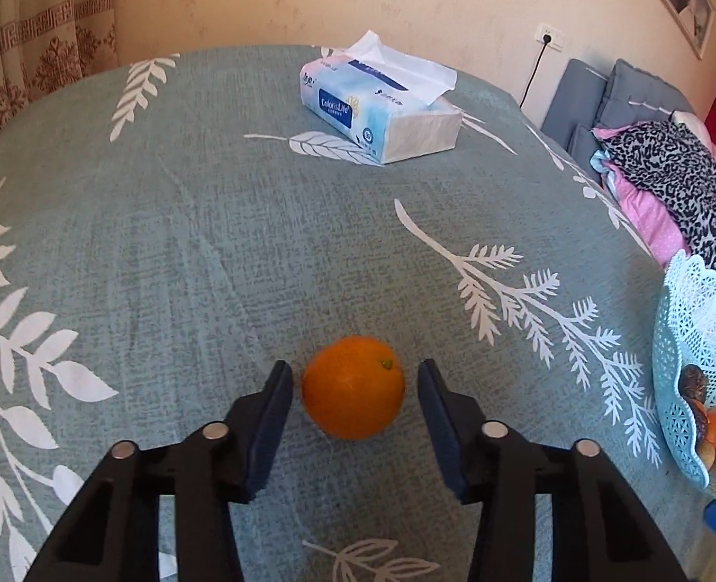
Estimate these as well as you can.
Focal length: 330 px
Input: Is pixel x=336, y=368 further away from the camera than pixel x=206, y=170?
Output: nope
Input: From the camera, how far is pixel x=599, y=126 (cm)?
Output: 104.0
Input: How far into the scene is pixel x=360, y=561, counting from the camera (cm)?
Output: 9.4
